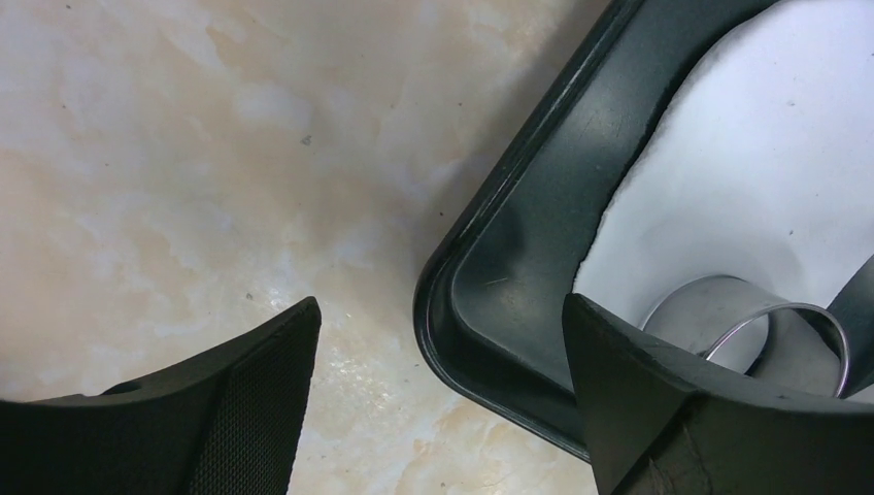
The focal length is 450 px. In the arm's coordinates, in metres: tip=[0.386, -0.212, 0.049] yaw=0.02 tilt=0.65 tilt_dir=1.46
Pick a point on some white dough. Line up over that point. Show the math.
White dough: at (741, 203)
Where the gripper would land: (439, 288)
Gap right in the picture ≈ 0.126 m
Gap up in the picture ≈ 0.029 m
Picture right, in the arm's axes = (cos(yaw), sin(yaw)) = (cos(0.02), sin(0.02)) = (1.000, 0.020)
Picture up, in the arm's axes = (-sin(yaw), cos(yaw)) = (-0.020, 1.000)
Move = gap right * picture right + gap up * picture up = 0.126 * (1.000, 0.020) + 0.029 * (-0.020, 1.000) = (0.125, 0.032) m
Target = tip + move = (0.386, -0.212) + (0.125, 0.032) = (0.511, -0.180) m
Length of the move = sqrt(0.125^2 + 0.032^2) = 0.129 m
Lined up before the move (within 0.02 m)? 0.129 >= 0.02, so no
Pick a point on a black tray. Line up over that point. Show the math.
Black tray: at (496, 281)
Where the gripper would land: (439, 288)
Gap right in the picture ≈ 0.025 m
Gap up in the picture ≈ -0.001 m
Picture right, in the arm's axes = (cos(yaw), sin(yaw)) = (cos(0.02), sin(0.02)) = (1.000, 0.020)
Picture up, in the arm's axes = (-sin(yaw), cos(yaw)) = (-0.020, 1.000)
Move = gap right * picture right + gap up * picture up = 0.025 * (1.000, 0.020) + (-0.001) * (-0.020, 1.000) = (0.025, -0.001) m
Target = tip + move = (0.386, -0.212) + (0.025, -0.001) = (0.411, -0.213) m
Length of the move = sqrt(0.025^2 + (-0.001)^2) = 0.025 m
Lined up before the move (within 0.02 m)? 0.025 >= 0.02, so no
